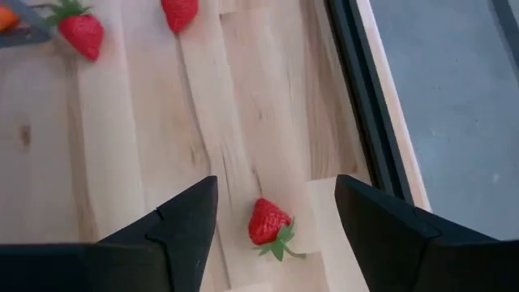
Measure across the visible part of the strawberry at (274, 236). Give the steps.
True size: about 4.6 cm
Edge pixels: (262, 198), (282, 259)
Size in the image = sqrt((282 - 262)^2 + (259 - 198)^2) = 64 px
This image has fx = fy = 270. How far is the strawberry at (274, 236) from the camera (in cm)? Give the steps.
Depth = focal length * true size / size in the image = 270 * 4.6 / 64 = 19.4 cm
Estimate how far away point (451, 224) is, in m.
0.07
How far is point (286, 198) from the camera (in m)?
0.21
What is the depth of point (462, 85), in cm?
115.8
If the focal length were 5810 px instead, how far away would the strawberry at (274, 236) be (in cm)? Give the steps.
Depth = focal length * true size / size in the image = 5810 * 4.6 / 64 = 417.6 cm
